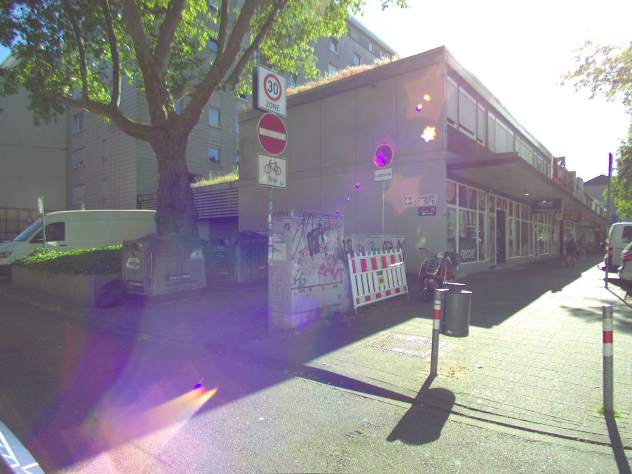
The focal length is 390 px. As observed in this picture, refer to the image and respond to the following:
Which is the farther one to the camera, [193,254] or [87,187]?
[87,187]

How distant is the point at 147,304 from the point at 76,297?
219 centimetres

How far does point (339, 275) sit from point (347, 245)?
615 mm

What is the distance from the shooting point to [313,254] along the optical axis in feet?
21.1

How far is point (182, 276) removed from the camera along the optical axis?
9286 mm

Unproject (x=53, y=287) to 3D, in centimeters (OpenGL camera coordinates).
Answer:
(-729, -138, -1087)

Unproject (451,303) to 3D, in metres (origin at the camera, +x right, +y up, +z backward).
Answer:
(2.79, -1.34, -8.19)

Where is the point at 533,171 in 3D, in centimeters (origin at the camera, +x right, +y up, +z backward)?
(713, 208, -1299)

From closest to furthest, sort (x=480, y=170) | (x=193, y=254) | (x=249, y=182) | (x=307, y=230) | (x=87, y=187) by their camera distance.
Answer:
(x=307, y=230), (x=193, y=254), (x=480, y=170), (x=249, y=182), (x=87, y=187)

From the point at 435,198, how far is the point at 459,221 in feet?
4.88

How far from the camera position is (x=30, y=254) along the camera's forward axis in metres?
14.3

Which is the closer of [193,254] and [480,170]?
[193,254]

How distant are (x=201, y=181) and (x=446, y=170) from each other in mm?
15406

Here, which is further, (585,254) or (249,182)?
(585,254)

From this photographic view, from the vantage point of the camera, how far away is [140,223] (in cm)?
1760

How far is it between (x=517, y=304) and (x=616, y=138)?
54.0ft

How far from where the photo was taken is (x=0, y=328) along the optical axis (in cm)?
701

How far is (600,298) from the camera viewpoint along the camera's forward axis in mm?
8871

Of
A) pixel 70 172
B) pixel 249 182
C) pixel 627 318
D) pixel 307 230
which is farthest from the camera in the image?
pixel 70 172

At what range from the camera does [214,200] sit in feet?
65.9

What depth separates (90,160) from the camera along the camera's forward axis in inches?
1162

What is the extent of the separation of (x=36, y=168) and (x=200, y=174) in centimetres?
1393

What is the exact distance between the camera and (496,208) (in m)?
17.1
